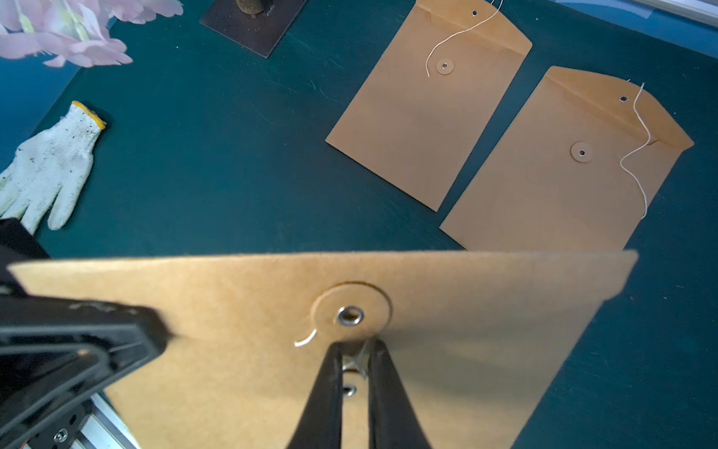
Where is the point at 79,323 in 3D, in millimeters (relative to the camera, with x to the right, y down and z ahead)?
(-80, 26, 81)

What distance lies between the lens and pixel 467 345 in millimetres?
97

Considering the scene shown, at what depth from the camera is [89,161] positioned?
1.363 feet

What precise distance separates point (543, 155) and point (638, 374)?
235mm

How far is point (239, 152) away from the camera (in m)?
0.40

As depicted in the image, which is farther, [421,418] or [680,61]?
[680,61]

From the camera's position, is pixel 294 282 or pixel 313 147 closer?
pixel 294 282

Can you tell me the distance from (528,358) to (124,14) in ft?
1.15

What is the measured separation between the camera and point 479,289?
0.09 m

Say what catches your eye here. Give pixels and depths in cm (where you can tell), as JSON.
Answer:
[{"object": "clasp disc", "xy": [350, 312], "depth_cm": 8.8}, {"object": "string", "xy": [305, 340]}]

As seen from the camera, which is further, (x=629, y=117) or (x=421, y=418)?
(x=629, y=117)

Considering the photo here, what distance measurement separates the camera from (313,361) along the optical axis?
0.10m

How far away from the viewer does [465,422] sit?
117 millimetres

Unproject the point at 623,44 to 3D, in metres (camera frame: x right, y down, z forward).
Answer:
(0.354, -0.224, 0.369)

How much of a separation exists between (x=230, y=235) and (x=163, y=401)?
0.29 metres

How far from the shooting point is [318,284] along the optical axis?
8.3 centimetres

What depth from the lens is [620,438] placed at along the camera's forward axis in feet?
1.00

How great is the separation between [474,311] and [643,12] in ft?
1.60
